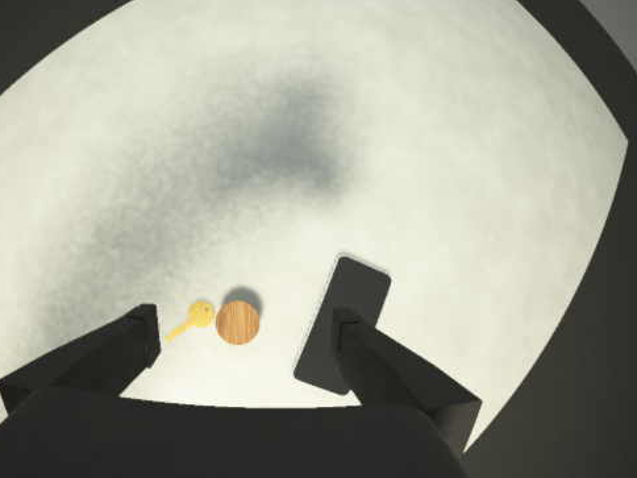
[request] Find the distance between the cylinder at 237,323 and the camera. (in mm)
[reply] 296 mm
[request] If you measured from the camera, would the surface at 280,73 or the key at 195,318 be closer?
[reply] the key at 195,318
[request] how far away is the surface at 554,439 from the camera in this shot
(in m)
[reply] 1.058 m
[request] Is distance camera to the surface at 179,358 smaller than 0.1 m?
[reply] no
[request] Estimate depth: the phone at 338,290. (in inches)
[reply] 13.4 in
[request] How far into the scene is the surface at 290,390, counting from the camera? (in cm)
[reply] 31.7 cm
